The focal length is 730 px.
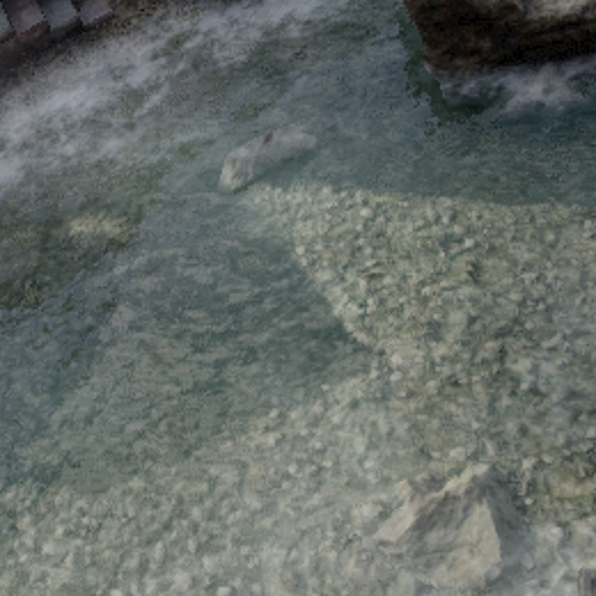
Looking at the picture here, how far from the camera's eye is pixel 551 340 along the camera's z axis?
1036cm

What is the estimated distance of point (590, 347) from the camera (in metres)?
10.2

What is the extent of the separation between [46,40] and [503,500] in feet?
45.0

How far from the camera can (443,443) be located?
9730 mm

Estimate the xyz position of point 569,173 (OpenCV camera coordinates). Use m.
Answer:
(4.06, -1.92, 12.25)

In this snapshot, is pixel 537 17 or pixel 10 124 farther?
pixel 10 124

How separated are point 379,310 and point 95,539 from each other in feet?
17.3

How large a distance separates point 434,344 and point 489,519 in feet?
8.94

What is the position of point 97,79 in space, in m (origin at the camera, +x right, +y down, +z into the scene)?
(-4.51, -4.86, 15.80)

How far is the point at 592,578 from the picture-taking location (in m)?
6.35

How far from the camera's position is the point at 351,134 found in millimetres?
13779

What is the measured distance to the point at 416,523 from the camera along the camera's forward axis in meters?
8.74

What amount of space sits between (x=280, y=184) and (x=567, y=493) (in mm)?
6934

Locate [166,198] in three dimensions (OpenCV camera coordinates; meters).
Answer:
(-2.53, -1.87, 13.55)

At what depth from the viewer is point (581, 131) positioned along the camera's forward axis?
12752mm

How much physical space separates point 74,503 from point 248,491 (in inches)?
101

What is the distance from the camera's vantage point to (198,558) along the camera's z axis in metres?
9.29

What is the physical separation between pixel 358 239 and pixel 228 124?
13.7ft

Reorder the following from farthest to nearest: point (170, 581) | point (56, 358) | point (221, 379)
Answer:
point (56, 358) → point (221, 379) → point (170, 581)

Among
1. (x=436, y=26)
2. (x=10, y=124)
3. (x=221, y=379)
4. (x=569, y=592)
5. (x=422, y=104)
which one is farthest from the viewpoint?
(x=10, y=124)

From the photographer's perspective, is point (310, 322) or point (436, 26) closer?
point (310, 322)

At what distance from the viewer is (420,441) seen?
981cm

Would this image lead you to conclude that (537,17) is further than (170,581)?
Yes
